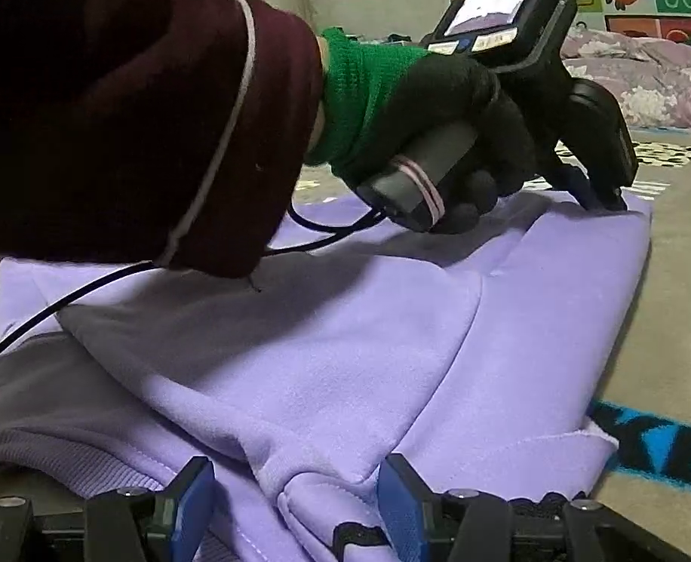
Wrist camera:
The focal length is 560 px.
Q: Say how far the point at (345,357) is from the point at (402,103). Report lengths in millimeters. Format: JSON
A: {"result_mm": 149}
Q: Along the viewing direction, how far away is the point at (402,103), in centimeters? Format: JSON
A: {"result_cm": 27.7}
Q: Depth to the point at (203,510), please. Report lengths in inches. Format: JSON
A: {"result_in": 4.4}
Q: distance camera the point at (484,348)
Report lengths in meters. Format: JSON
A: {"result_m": 0.199}
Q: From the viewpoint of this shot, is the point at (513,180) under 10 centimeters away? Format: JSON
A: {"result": false}
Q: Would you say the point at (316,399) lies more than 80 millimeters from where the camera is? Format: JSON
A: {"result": true}
